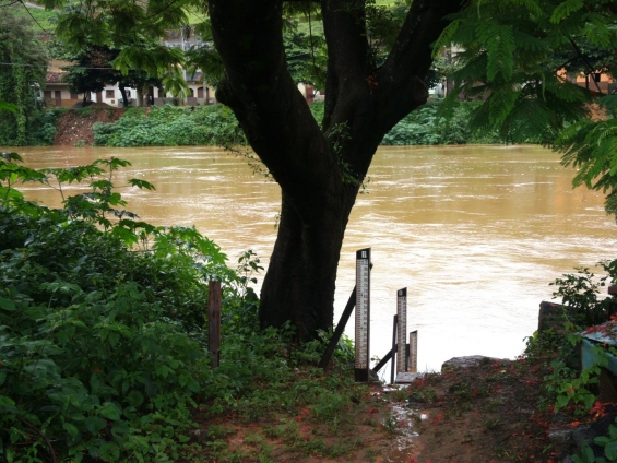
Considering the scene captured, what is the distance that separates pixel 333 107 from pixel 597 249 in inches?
323

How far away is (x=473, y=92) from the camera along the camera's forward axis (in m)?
3.65

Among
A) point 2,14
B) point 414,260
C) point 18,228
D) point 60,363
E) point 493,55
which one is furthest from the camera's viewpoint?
point 2,14

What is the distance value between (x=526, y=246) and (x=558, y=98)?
33.9ft

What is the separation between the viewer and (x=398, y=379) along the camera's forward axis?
19.7 feet

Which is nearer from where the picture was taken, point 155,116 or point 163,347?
point 163,347

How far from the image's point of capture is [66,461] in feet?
11.2

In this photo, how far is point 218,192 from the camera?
823 inches

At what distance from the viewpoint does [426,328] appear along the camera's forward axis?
9013 mm

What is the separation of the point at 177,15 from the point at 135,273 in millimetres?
3559

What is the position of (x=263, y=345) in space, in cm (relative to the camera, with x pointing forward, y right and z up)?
(580, -35, -88)

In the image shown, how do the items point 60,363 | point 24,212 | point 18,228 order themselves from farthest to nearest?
1. point 24,212
2. point 18,228
3. point 60,363

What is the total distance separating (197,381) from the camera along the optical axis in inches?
175

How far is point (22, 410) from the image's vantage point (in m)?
3.43

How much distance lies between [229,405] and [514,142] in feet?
7.44

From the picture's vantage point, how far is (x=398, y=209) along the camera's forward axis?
17.7 meters

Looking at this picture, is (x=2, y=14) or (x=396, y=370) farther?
(x=2, y=14)

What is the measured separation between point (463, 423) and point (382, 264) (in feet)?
25.0

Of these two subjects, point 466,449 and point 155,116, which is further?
point 155,116

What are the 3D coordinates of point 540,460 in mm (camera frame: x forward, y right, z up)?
(3666, 1137, -1123)

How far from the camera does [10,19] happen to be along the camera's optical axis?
4241cm

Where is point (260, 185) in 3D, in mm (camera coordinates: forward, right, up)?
(22652, -1453, 1404)

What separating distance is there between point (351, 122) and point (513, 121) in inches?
111
